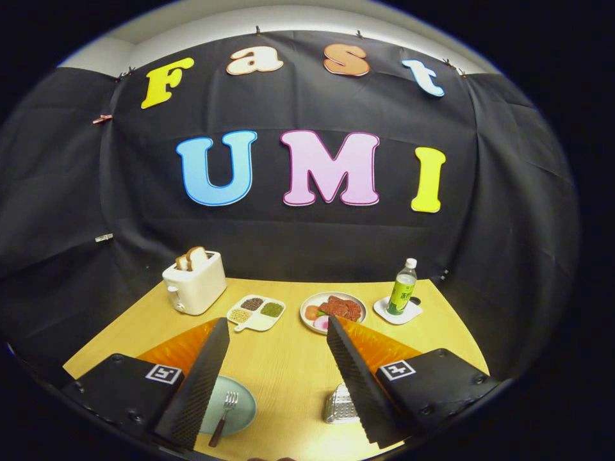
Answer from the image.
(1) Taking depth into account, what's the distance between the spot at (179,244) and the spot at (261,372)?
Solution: My estimate is 743 millimeters.
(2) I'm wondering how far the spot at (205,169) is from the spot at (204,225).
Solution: About 270 millimeters.
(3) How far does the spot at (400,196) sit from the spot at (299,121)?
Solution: They're about 508 millimeters apart.
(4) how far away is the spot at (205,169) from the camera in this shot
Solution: The spot at (205,169) sits about 726 millimeters away.
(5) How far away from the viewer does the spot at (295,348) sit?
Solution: About 450 millimeters.
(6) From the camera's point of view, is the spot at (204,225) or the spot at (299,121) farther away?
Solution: The spot at (204,225) sits farther back.
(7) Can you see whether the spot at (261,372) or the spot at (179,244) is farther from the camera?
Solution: The spot at (179,244) sits farther back.
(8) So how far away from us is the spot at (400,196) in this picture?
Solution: Somewhere near 777 millimeters.
